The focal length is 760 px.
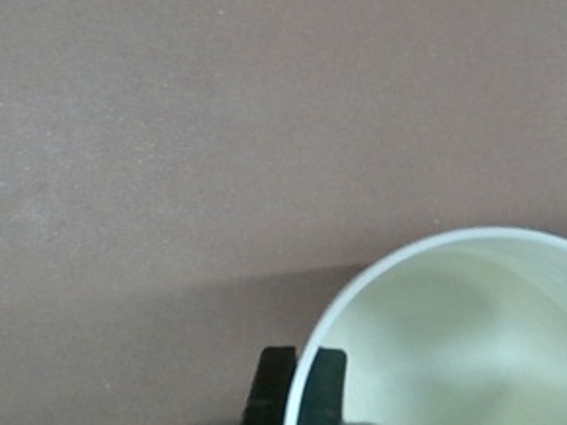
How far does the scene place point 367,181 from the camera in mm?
223

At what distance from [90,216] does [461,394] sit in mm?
118

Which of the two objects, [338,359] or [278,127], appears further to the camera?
[278,127]

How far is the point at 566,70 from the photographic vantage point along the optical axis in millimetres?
219

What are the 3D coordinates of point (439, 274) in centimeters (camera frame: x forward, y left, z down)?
(20.3, -4.2, 1.7)

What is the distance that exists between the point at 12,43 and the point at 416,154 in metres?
0.126

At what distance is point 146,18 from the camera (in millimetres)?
227

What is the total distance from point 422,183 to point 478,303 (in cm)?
4.0

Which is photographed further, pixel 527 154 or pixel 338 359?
pixel 527 154

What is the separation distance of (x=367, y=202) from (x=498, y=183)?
39 mm

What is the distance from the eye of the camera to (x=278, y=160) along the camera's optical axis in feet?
0.738

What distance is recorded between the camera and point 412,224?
222mm

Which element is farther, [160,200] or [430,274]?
[160,200]

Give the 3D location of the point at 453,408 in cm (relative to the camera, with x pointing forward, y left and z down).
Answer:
(20.9, -4.7, 5.3)

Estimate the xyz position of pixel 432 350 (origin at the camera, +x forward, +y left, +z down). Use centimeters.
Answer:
(20.9, -4.1, 3.8)

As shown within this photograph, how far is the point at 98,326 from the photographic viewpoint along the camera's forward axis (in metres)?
0.228

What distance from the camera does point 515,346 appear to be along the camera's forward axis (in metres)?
0.198

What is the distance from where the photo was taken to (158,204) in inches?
8.94

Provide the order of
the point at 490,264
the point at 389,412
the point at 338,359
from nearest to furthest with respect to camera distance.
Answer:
the point at 338,359 < the point at 490,264 < the point at 389,412

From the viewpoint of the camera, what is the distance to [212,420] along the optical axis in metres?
0.226

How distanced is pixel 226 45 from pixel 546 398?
0.133 meters

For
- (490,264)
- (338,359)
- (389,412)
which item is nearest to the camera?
(338,359)

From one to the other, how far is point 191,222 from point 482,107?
0.093 m
